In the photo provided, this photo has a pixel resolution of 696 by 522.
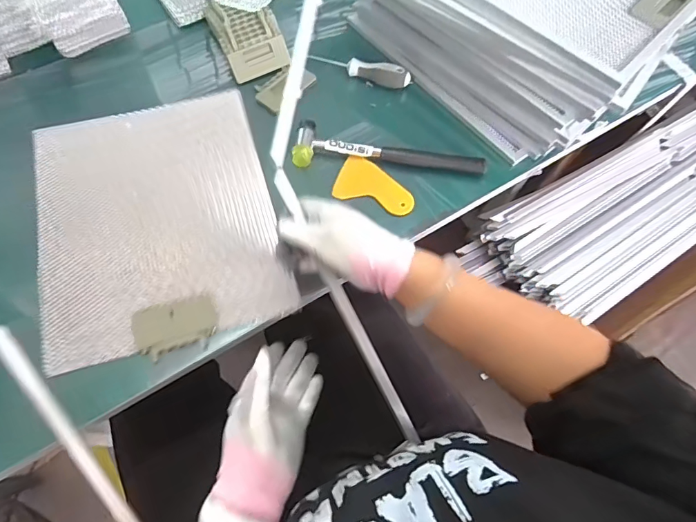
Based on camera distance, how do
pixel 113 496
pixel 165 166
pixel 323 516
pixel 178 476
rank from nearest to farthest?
pixel 323 516 → pixel 113 496 → pixel 165 166 → pixel 178 476

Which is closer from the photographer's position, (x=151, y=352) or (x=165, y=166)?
(x=151, y=352)

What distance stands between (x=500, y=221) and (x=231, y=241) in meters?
0.396

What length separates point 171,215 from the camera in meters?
0.536

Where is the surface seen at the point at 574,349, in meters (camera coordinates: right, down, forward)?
(0.194, 0.076, 0.406)

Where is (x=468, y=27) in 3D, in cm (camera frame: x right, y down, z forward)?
(14.1, -27.7, 54.9)

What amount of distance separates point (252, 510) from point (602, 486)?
0.257 metres

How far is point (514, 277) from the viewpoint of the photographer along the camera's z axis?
2.338 ft

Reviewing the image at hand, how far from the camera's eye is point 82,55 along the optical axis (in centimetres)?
64.6

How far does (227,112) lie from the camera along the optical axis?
600 mm

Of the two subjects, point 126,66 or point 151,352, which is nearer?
point 151,352

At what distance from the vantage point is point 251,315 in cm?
49.1

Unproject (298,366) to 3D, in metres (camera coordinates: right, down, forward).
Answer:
(-0.055, 0.114, 0.486)

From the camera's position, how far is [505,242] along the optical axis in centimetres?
70.3

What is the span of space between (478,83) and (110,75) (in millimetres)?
554

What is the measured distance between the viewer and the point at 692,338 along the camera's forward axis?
3.258 feet

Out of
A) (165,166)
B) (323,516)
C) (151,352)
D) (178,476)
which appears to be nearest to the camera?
(323,516)

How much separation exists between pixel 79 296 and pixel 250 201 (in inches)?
8.75

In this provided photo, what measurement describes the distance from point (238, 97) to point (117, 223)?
0.236 m

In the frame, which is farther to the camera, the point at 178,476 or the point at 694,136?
the point at 694,136

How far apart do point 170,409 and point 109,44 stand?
56.5 centimetres

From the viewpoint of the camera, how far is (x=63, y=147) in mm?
551

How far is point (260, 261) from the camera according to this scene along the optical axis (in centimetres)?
51.9
